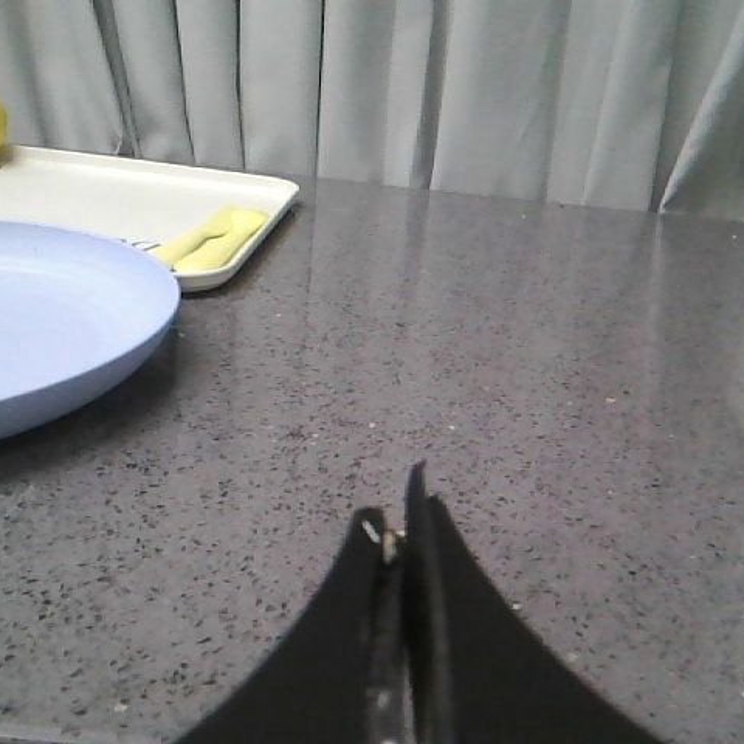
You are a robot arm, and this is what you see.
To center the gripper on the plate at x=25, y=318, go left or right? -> left
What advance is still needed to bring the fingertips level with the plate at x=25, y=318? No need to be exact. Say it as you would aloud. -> two hundred fifty-seven millimetres
